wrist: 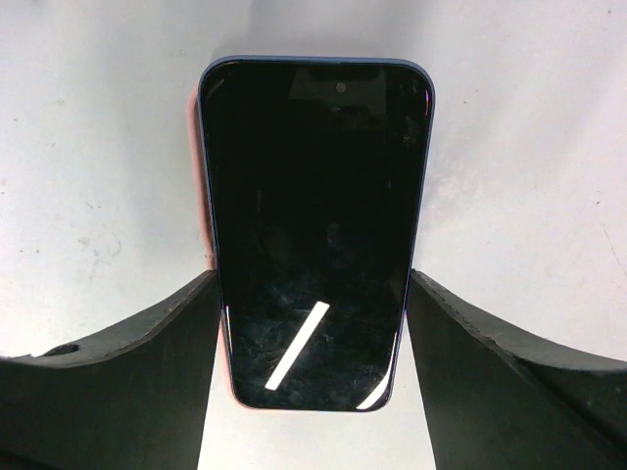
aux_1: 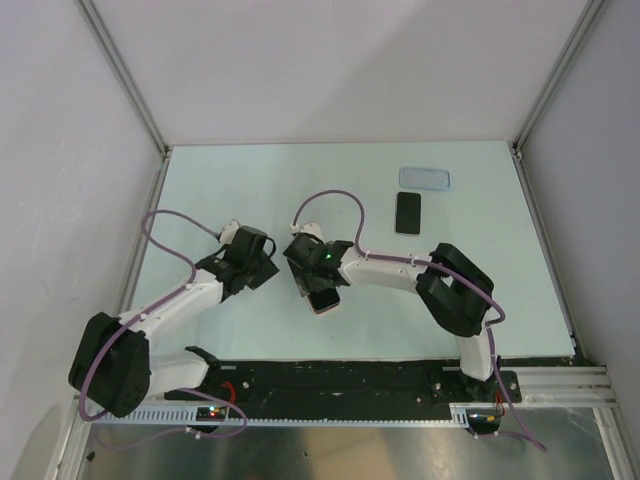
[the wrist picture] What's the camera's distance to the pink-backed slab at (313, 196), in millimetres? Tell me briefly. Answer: Somewhere near 135 mm.
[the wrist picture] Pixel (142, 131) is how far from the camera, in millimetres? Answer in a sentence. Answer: It's 155 mm away.
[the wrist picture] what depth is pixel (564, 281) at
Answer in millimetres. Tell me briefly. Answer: Estimated at 178 mm.
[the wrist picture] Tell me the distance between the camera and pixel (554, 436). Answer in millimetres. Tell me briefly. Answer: 61 mm, roughly.
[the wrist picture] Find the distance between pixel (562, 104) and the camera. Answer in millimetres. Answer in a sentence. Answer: The camera is 153 mm from pixel (562, 104).
